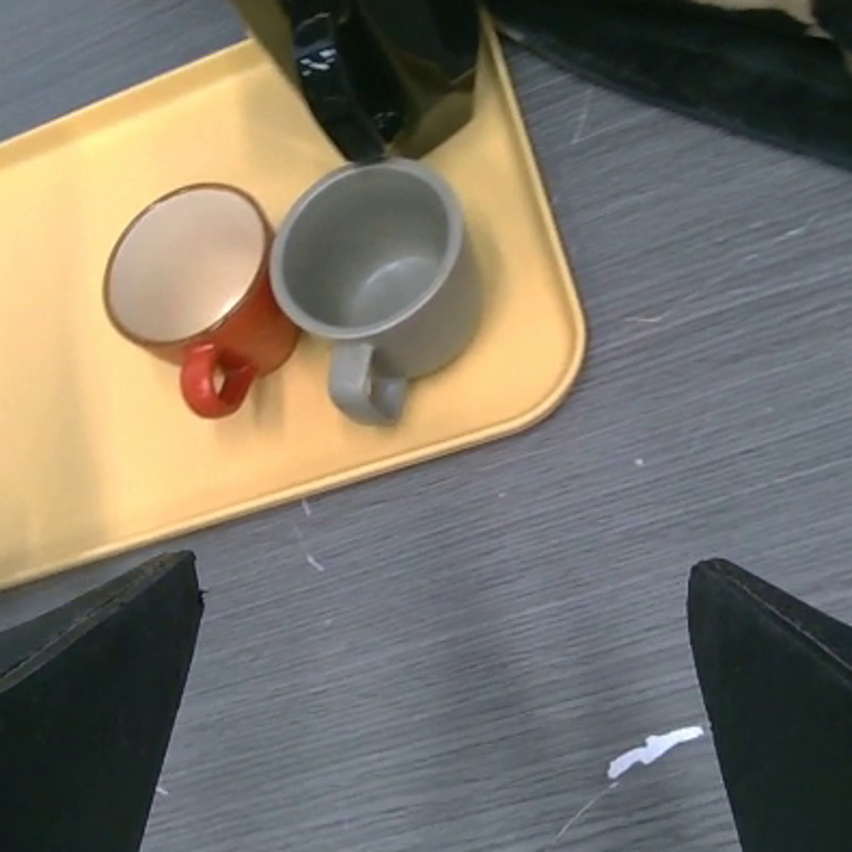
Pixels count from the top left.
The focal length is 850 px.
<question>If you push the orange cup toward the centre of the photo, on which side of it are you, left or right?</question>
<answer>left</answer>
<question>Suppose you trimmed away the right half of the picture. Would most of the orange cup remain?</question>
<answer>yes</answer>
